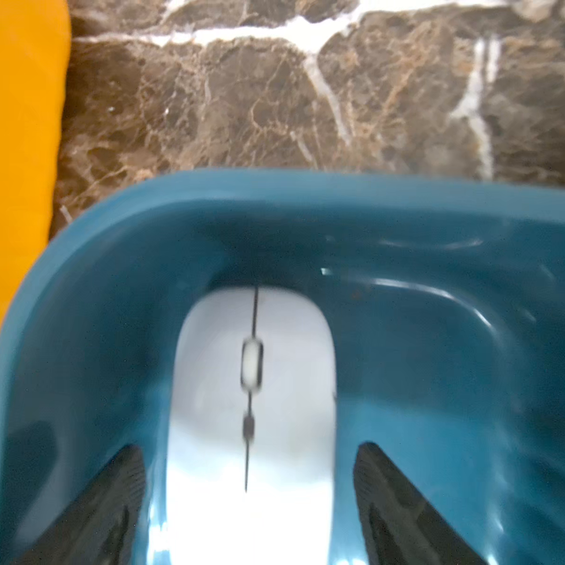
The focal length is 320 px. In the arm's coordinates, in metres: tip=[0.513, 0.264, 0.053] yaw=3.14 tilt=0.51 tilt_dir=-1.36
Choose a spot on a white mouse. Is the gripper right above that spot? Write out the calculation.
White mouse: pixel (267, 522)
Spot straight below the gripper: (251, 457)
Offset right in the picture ≈ 0.005 m
Offset up in the picture ≈ -0.018 m
Picture right, in the arm's axes = (cos(yaw), sin(yaw)) = (cos(3.14), sin(3.14)) = (-1.000, 0.002)
Picture up, in the arm's axes = (-sin(yaw), cos(yaw)) = (-0.002, -1.000)
Move = offset right · picture right + offset up · picture up = 0.005 · (-1.000, 0.002) + (-0.018) · (-0.002, -1.000) = (-0.005, 0.018) m
New position = tip + move = (0.513, 0.264) + (-0.005, 0.018) = (0.508, 0.282) m
Distance to move = √((-0.005)² + 0.018²) = 0.019 m
Lined up (within 0.02 m)? 0.019 < 0.02, so yes
